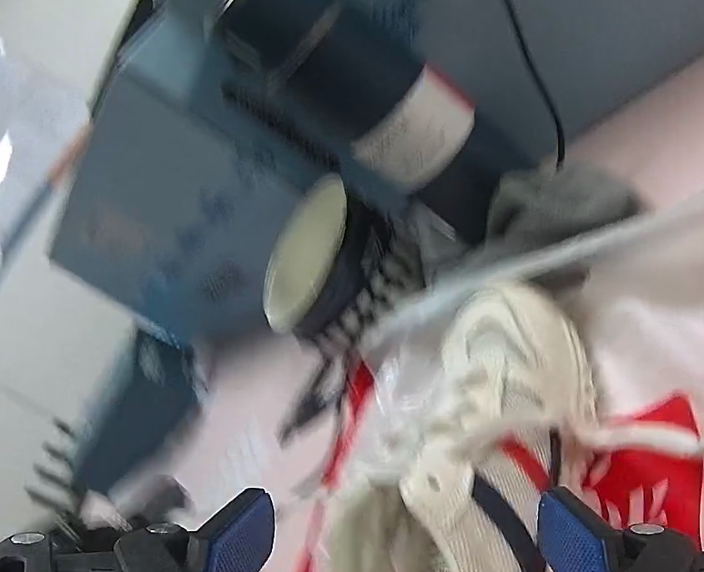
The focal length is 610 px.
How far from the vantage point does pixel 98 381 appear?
2098 millimetres

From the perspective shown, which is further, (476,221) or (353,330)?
(353,330)

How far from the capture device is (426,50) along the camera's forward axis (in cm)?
36.6

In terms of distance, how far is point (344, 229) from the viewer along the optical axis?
0.394 meters

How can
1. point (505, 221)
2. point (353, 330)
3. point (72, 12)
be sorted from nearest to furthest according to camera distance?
point (505, 221) < point (353, 330) < point (72, 12)

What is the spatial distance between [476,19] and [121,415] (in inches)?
23.95

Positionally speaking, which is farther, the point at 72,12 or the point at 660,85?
the point at 72,12

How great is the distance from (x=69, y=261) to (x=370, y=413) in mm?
573

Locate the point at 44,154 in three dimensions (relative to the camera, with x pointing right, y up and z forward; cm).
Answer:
(-123.6, 54.9, 225.7)

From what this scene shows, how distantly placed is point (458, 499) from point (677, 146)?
23.6 centimetres

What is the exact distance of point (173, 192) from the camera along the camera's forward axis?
56.5 cm

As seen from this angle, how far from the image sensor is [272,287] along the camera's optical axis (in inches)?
18.85

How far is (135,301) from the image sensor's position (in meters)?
0.821

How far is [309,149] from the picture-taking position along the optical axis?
1.675ft

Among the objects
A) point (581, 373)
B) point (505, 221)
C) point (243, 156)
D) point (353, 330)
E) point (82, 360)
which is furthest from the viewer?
point (82, 360)

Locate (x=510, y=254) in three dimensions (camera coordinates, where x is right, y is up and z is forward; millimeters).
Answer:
(79, 16, 307)

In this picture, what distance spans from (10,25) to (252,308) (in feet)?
8.076

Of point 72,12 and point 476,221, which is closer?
point 476,221

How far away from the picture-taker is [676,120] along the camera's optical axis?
12.41 inches

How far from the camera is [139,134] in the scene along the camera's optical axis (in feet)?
1.652

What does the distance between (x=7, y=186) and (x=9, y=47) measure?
697mm

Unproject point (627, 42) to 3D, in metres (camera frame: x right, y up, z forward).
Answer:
(0.163, 0.152, 0.332)

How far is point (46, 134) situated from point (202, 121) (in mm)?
2203
